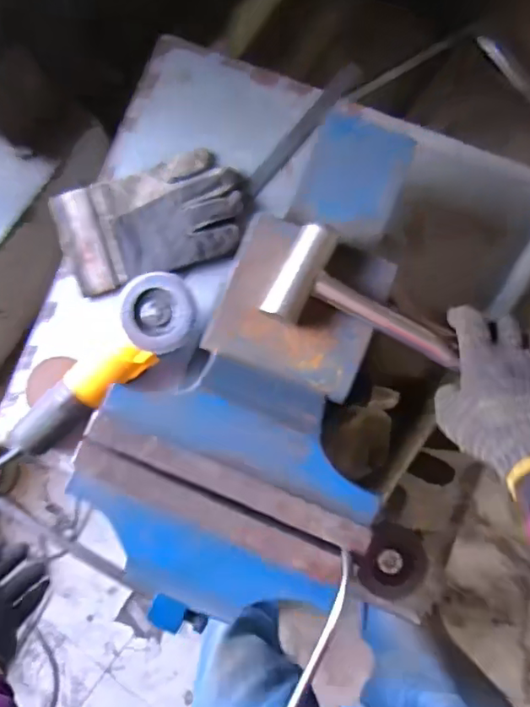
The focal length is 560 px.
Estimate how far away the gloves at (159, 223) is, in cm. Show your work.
Endpoints: (61, 247), (247, 186)
True span ≈ 26.0 cm
Span in the image = √((247 - 61)² + (247 - 186)²) = 196 px
Distance from the camera = focal length · true span / span in the image = 560 · 26.0 / 196 = 74.3 cm
